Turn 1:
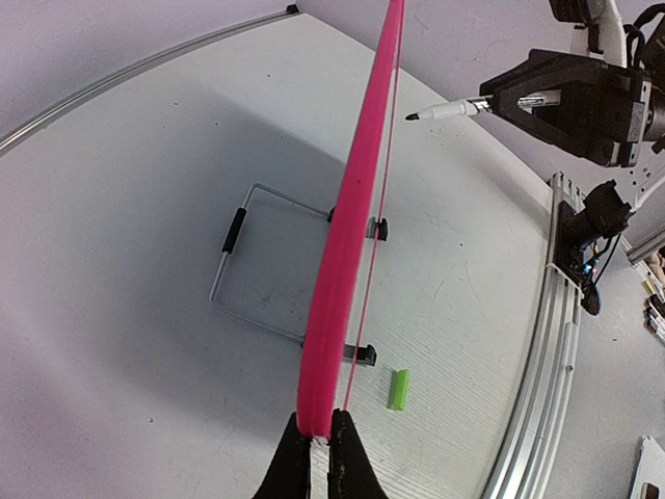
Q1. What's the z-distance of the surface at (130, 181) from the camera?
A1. 0.362 m

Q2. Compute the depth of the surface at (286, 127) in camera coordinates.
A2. 0.485 m

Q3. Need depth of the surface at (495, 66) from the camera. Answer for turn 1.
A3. 0.610 m

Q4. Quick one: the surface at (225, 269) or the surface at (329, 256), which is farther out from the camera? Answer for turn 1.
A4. the surface at (225, 269)

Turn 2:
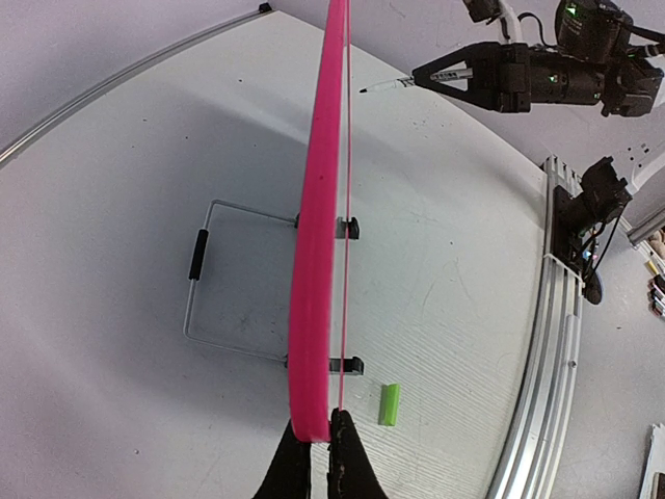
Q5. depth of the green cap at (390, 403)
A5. 0.316 m

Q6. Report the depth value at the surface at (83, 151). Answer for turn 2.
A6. 0.369 m

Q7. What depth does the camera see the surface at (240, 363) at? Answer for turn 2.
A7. 0.306 m

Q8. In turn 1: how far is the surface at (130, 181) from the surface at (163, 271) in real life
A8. 0.124 m

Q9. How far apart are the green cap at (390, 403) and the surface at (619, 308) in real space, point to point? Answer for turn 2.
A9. 0.520 m

